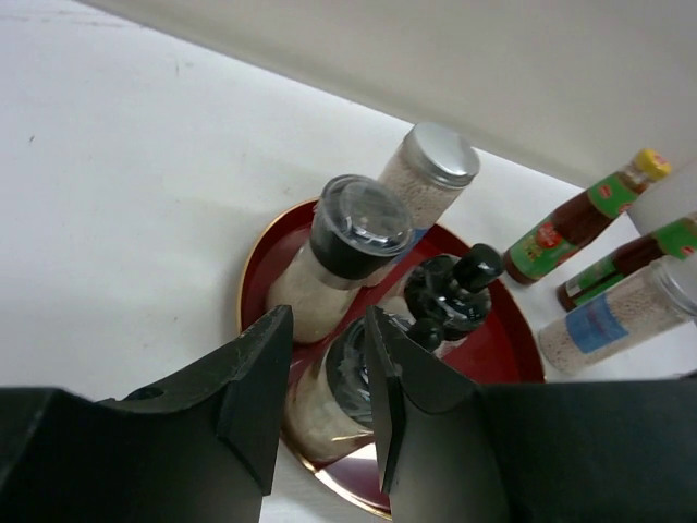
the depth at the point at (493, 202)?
Roughly 0.601 m.
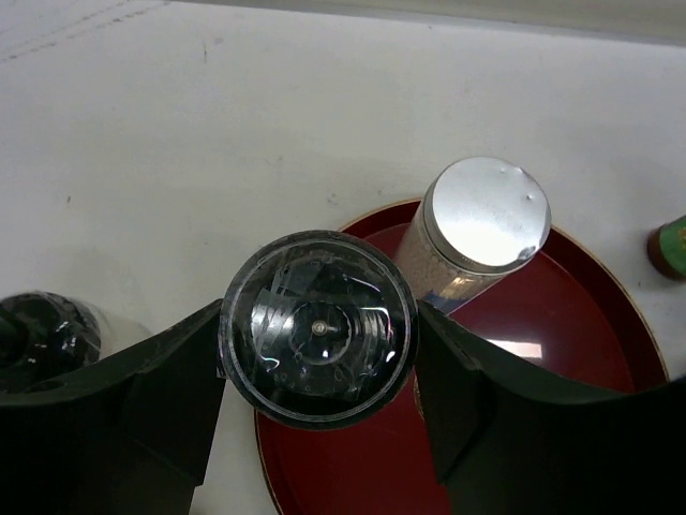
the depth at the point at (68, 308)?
Roughly 0.216 m.
